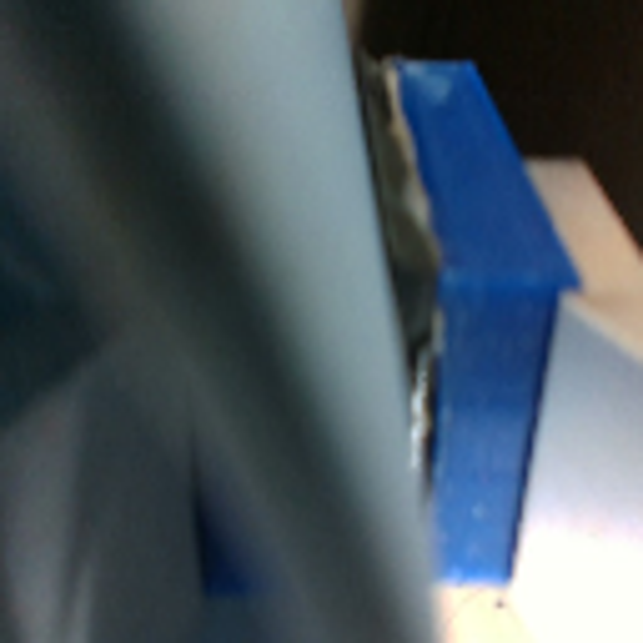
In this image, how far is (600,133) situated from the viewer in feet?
2.209

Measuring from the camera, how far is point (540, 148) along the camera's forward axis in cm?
65.7

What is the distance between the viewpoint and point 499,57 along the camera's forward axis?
24.30 inches

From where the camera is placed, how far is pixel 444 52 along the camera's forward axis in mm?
600

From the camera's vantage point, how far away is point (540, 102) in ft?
2.111

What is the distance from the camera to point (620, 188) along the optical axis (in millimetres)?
700

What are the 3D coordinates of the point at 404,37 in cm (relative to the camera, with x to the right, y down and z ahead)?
(7.7, -19.8, 58.4)

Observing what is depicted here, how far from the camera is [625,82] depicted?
667 millimetres

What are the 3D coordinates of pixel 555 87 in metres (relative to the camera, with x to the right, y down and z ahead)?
(0.240, -0.179, 0.644)

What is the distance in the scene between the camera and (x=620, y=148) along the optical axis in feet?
2.250

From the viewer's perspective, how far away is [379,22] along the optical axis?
573mm

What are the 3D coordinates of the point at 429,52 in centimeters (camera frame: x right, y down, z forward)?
(10.3, -19.1, 59.6)
